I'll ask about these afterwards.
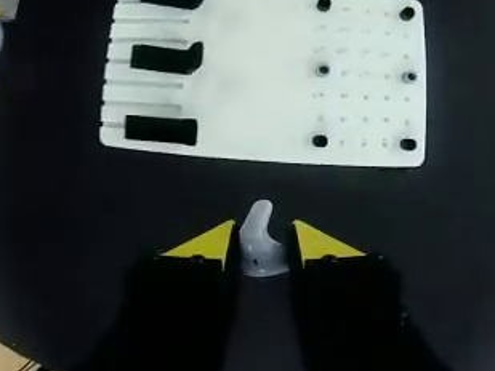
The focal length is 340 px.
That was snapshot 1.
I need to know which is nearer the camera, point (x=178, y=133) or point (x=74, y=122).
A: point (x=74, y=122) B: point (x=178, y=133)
B: point (x=178, y=133)
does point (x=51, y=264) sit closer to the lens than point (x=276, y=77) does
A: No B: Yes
A: No
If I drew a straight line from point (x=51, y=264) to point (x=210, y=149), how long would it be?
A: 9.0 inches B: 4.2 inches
A: 9.0 inches
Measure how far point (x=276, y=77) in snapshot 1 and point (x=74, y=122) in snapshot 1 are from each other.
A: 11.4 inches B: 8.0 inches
B: 8.0 inches
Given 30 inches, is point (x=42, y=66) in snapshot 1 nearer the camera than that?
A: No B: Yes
B: Yes
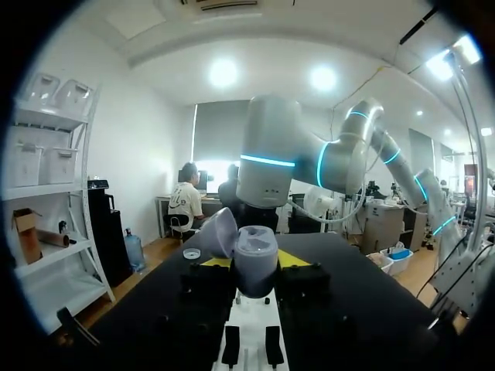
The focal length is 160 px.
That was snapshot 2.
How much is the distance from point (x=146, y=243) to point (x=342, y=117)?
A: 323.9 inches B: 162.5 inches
B: 162.5 inches
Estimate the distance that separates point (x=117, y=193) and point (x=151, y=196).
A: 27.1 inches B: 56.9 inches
A: 27.1 inches
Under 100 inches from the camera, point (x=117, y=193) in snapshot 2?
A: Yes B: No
A: Yes
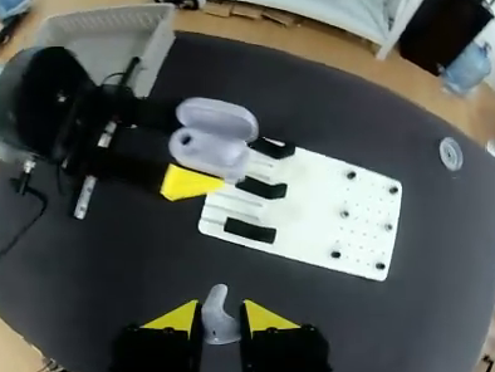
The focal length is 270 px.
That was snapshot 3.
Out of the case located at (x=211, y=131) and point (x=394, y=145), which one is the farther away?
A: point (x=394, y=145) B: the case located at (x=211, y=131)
A: point (x=394, y=145)
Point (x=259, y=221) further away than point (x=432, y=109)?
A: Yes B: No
B: No
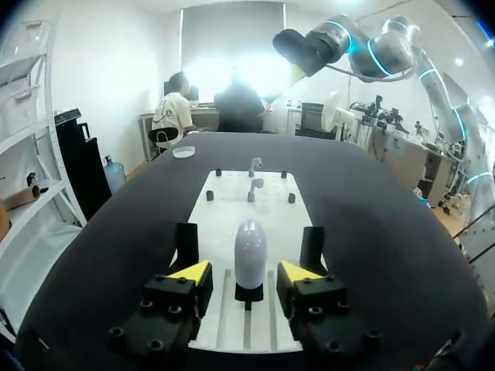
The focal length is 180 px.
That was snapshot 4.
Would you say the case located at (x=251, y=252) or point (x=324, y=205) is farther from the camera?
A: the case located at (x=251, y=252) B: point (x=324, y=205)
B: point (x=324, y=205)
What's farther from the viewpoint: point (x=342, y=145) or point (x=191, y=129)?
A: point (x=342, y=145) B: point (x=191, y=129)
B: point (x=191, y=129)
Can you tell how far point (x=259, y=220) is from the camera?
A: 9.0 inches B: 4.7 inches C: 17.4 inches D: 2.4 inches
A: 9.0 inches
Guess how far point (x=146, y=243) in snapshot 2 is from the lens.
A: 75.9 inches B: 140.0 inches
A: 75.9 inches
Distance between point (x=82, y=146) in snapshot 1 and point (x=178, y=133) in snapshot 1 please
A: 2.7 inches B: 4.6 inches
B: 4.6 inches
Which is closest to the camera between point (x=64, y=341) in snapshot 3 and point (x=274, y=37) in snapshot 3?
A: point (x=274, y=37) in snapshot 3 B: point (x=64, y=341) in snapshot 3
B: point (x=64, y=341) in snapshot 3
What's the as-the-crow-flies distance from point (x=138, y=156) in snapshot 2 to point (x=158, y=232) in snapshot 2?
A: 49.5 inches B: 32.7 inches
A: 49.5 inches
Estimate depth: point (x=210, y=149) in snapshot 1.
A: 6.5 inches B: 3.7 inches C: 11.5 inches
C: 11.5 inches
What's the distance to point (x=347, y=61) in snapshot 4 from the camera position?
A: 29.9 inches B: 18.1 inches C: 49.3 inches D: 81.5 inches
D: 81.5 inches
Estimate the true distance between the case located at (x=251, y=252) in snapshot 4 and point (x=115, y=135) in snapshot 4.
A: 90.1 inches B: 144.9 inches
A: 90.1 inches
